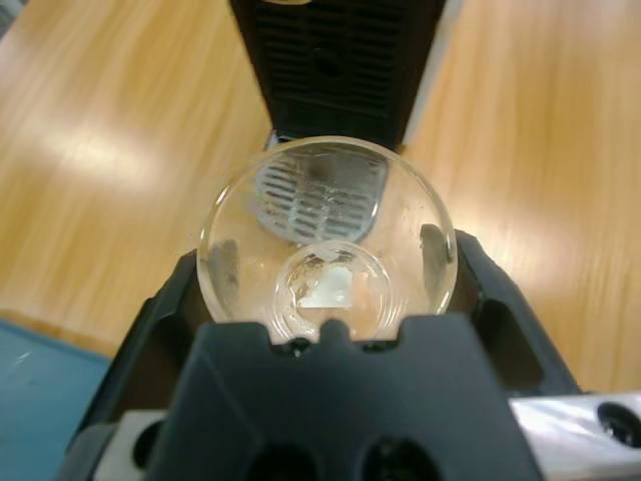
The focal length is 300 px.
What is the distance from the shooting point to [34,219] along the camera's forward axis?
8.88 inches

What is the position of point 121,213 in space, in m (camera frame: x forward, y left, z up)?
(0.223, 0.155, 0.035)

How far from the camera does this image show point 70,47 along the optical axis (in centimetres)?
26.8

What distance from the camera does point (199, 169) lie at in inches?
9.01

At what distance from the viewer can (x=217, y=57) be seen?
0.254 metres

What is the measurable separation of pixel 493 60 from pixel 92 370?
37.4 cm

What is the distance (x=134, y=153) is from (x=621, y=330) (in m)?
0.368

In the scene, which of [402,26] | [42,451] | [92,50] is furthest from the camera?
[92,50]

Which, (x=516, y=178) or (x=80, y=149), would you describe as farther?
(x=80, y=149)

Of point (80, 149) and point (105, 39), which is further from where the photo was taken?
point (105, 39)

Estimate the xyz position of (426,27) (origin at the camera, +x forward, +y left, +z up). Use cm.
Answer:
(11.4, -3.8, 9.0)

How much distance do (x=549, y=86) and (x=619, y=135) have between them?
0.064 m

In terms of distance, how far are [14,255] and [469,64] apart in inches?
15.16

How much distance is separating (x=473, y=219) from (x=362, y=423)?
0.199 meters

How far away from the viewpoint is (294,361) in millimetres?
52

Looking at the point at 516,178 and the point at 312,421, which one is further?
the point at 516,178

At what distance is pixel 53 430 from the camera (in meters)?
0.186

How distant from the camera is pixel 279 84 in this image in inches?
6.39

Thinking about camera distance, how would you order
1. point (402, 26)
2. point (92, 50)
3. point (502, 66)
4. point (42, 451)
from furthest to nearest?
point (92, 50) → point (502, 66) → point (42, 451) → point (402, 26)

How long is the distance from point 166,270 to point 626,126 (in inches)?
14.15

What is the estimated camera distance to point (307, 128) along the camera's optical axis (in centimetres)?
19.5

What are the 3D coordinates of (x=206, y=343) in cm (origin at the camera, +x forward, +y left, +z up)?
(5.6, 2.3, -1.6)

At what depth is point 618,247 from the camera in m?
0.198
